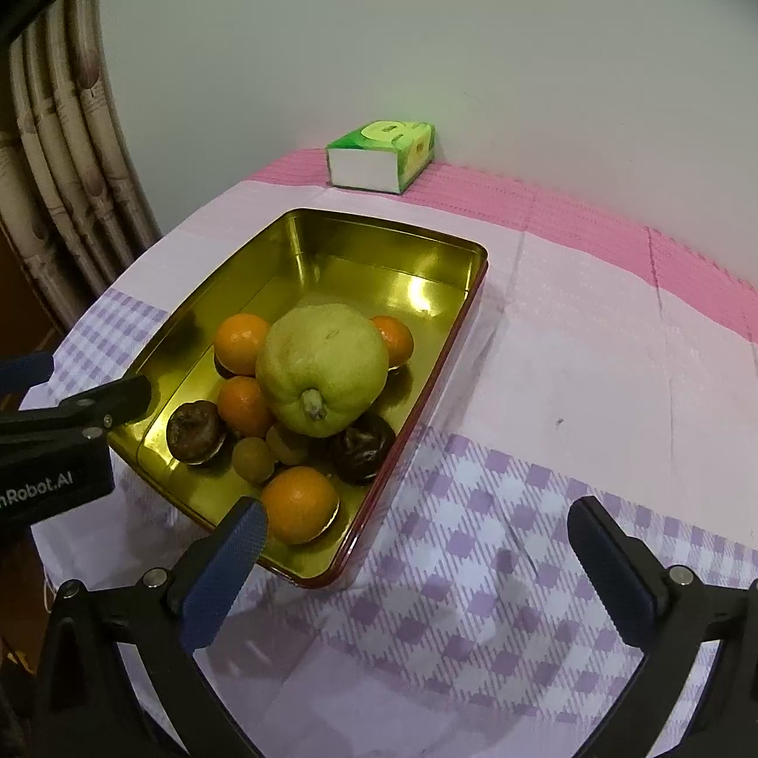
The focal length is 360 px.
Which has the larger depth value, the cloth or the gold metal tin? the gold metal tin
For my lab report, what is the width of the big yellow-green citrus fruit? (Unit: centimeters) 5.8 cm
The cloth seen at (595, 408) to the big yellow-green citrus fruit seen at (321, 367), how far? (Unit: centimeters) 17.6 cm
